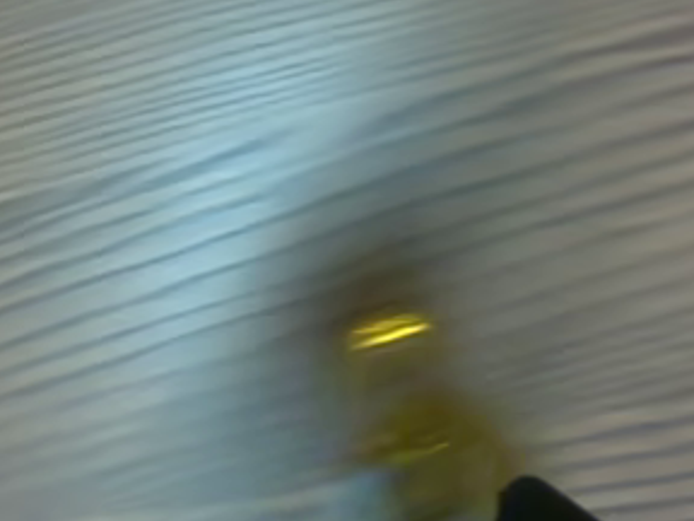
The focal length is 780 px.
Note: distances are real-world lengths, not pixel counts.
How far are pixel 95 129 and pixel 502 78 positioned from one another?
141mm

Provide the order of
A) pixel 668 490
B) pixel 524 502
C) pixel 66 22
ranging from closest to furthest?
1. pixel 524 502
2. pixel 66 22
3. pixel 668 490

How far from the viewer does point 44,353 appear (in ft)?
0.89

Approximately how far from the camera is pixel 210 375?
0.899 feet

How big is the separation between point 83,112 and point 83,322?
7.5 centimetres

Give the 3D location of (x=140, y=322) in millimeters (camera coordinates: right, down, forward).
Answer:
(-73, 22, 272)

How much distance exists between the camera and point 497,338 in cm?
27.6

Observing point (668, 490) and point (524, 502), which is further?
point (668, 490)

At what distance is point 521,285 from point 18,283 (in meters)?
0.18

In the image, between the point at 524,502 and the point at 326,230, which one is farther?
the point at 326,230

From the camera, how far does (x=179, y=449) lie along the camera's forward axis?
0.906 ft

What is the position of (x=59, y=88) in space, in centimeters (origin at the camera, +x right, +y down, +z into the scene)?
(-10.2, -6.1, 26.4)

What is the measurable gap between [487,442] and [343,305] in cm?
6.8

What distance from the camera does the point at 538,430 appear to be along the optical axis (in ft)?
0.92

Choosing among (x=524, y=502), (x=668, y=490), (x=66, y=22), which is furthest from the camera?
(x=668, y=490)

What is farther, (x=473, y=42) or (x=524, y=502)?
(x=473, y=42)

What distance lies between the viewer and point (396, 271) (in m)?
0.27

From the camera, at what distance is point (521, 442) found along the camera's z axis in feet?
0.92

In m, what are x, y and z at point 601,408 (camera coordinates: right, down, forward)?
(0.085, 0.050, 0.279)

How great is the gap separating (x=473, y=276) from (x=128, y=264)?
119 mm

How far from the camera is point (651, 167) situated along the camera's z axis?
0.27 meters

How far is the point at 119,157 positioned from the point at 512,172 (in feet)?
0.44

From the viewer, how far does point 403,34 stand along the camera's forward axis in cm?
26.6
